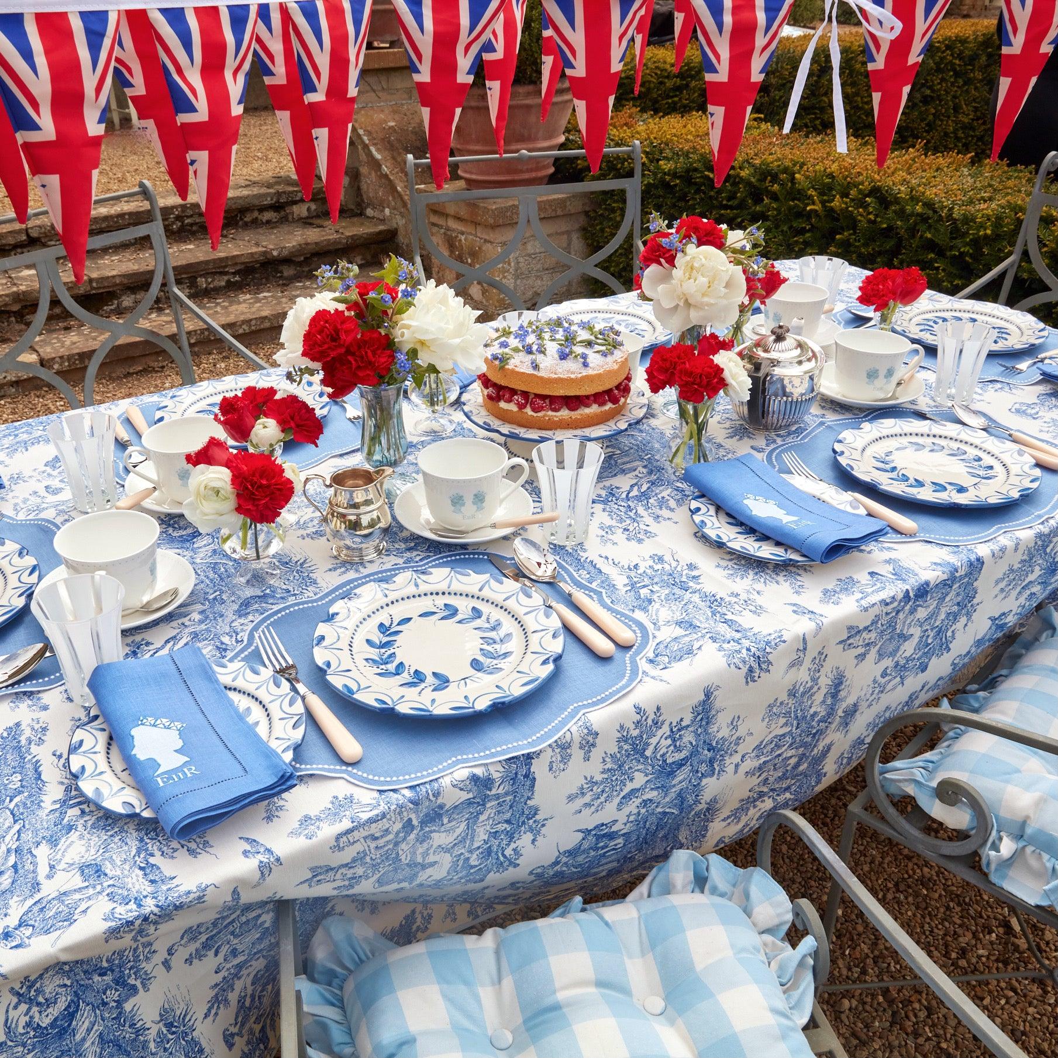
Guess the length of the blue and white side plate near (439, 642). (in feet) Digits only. 0.8
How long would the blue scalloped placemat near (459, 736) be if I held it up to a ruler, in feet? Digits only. 1.2
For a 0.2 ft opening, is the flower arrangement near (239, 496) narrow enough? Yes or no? no
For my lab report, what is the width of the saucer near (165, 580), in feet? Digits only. 0.5
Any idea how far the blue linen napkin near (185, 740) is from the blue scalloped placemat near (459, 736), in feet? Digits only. 0.8
